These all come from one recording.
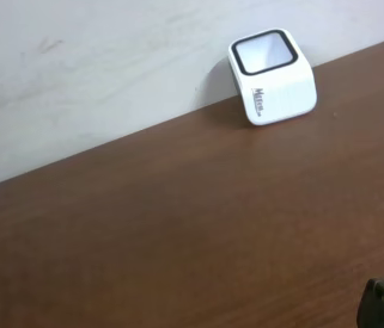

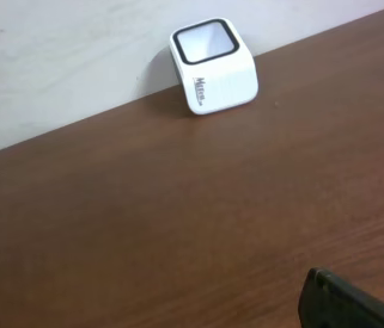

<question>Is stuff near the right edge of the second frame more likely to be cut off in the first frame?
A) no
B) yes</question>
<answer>B</answer>
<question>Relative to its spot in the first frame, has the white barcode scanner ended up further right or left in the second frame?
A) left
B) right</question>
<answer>A</answer>
